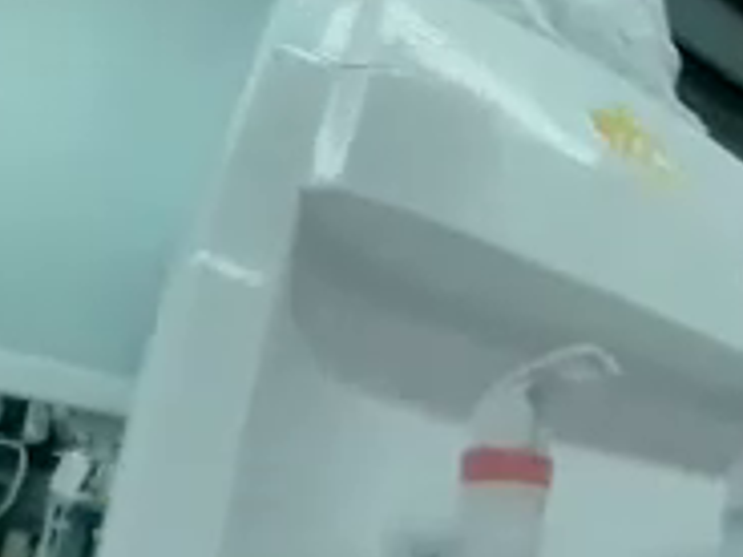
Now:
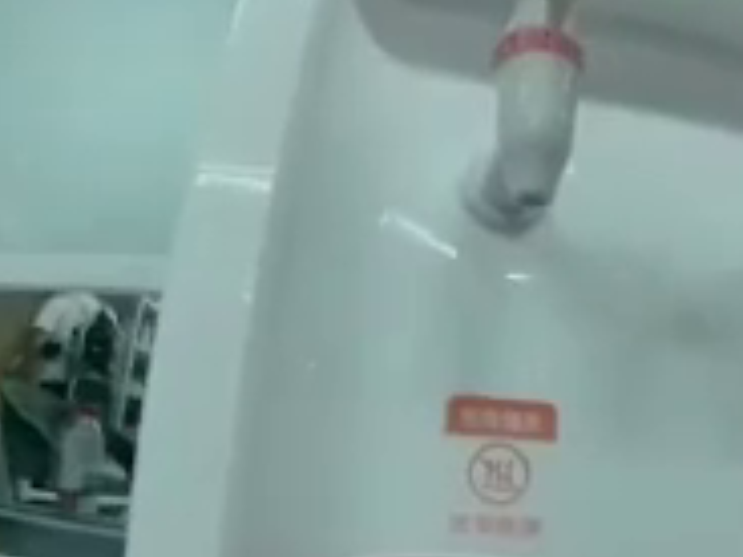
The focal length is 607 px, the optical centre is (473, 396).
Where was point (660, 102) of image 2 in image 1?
[579, 438]
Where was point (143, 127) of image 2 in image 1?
out of view
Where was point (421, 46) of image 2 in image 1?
[359, 361]
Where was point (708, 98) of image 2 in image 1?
[620, 431]
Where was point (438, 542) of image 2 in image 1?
out of view
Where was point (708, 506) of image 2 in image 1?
out of view
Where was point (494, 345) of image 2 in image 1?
out of view
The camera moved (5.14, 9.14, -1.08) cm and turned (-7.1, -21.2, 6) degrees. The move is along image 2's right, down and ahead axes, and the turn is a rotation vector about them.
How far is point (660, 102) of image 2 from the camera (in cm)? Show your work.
In image 1: (579, 438)
Lens distortion: too large to triangulate
Depth by eye: about 21.1 cm
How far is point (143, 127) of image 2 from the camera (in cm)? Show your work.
In image 1: out of view, so can't triangulate
Depth by eye: about 82.6 cm
